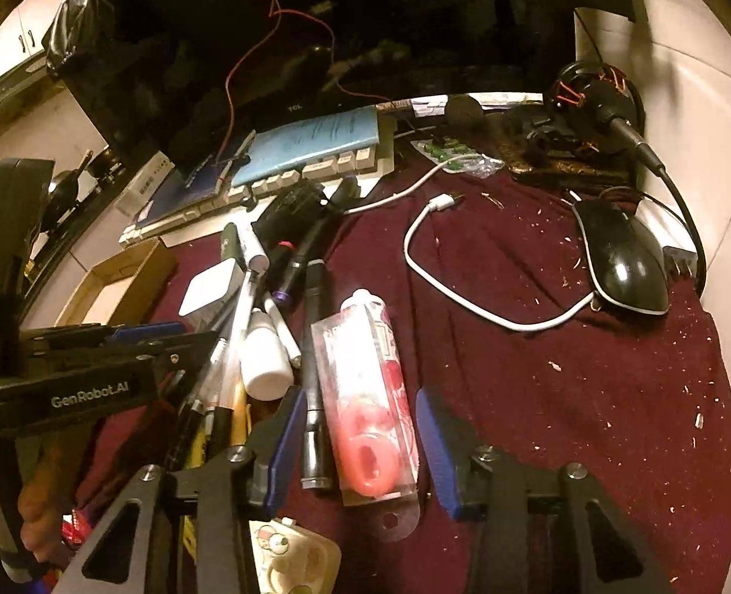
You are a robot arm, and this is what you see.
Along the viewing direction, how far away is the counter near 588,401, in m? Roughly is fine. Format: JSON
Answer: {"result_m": 0.11}
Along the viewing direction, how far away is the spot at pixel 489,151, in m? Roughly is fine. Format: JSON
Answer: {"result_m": 0.26}
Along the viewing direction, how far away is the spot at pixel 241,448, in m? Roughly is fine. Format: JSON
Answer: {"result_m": 0.07}
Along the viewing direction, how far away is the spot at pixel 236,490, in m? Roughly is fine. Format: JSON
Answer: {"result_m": 0.06}
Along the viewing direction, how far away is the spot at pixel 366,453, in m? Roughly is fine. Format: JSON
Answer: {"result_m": 0.11}
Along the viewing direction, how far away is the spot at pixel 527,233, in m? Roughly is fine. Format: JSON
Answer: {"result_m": 0.19}
